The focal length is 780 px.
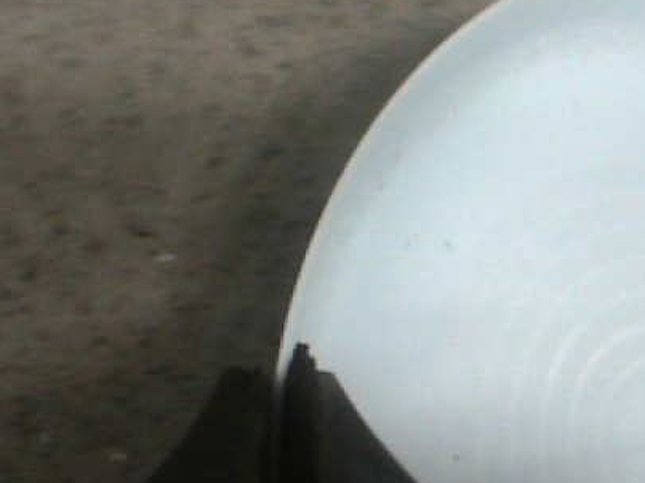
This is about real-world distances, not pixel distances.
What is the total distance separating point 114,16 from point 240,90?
32 mm

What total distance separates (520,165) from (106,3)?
0.325 ft

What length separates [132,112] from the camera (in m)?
0.171

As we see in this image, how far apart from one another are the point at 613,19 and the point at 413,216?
0.066 metres

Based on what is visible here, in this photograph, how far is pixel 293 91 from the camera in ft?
0.599

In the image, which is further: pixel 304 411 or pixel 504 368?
pixel 504 368

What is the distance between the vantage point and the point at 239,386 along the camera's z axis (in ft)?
0.378

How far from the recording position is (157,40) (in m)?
0.176

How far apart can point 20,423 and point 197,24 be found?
0.311ft

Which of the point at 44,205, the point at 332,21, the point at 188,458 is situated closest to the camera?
the point at 188,458

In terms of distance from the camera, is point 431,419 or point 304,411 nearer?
point 304,411

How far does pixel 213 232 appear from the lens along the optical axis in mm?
171

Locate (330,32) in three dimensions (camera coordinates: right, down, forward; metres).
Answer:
(0.002, -0.050, 0.188)

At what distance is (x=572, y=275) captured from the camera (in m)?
0.177

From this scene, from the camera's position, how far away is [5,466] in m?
0.149

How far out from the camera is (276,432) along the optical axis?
0.121 metres

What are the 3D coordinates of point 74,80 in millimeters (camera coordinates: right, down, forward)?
(-54, -35, 169)

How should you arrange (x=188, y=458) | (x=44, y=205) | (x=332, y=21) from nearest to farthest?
(x=188, y=458) < (x=44, y=205) < (x=332, y=21)

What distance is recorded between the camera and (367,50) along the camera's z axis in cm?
19.0

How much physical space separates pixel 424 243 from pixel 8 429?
0.301 feet

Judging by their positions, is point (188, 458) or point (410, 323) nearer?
point (188, 458)

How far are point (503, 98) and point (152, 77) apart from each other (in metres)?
0.078

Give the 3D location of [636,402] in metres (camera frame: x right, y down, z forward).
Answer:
(0.069, 0.035, 0.177)
